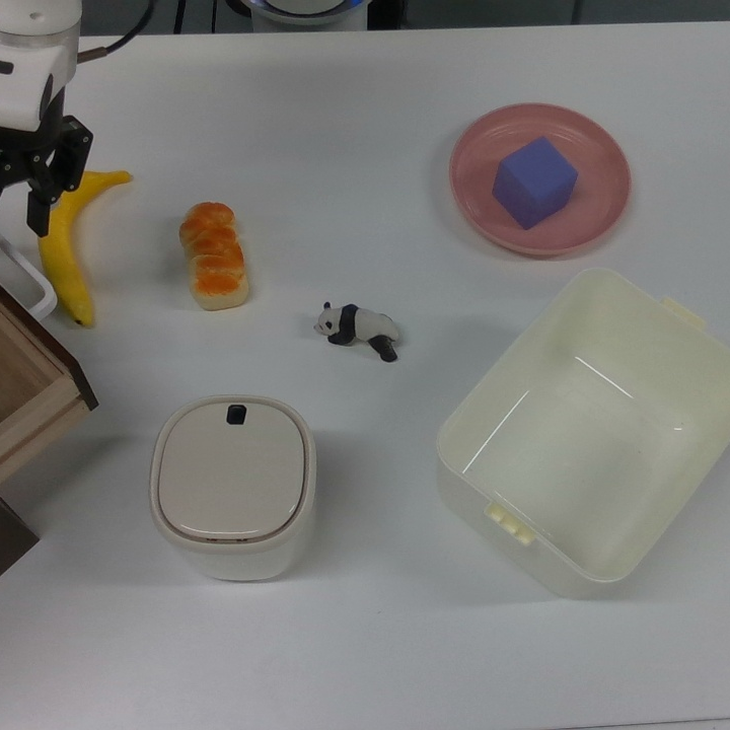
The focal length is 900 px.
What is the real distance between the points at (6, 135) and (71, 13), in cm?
10.4
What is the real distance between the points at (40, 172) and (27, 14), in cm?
16.4
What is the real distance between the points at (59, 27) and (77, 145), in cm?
15.0
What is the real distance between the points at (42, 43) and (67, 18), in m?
0.024
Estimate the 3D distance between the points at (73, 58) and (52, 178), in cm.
13.0
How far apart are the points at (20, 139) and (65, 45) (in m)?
0.084
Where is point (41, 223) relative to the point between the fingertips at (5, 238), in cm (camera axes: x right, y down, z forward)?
2.7, -1.4, 0.9
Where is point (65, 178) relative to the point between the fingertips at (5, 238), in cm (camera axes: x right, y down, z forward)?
5.5, -4.9, -1.0
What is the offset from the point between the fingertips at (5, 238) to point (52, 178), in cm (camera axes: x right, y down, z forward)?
5.3, -4.4, -3.5
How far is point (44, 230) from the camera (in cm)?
78.6
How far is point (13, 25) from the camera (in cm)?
58.3
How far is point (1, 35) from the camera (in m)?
0.586
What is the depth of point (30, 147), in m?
0.668
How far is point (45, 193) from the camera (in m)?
0.753
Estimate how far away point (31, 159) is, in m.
0.704
